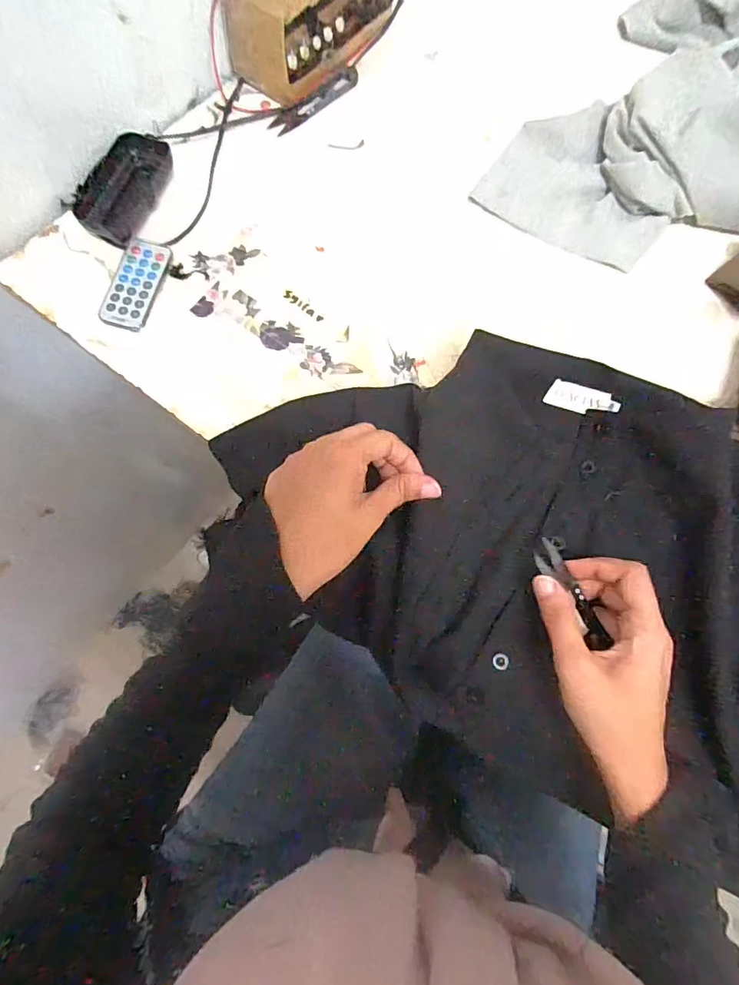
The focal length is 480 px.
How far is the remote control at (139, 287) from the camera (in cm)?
42.2
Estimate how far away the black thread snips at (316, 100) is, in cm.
48.9
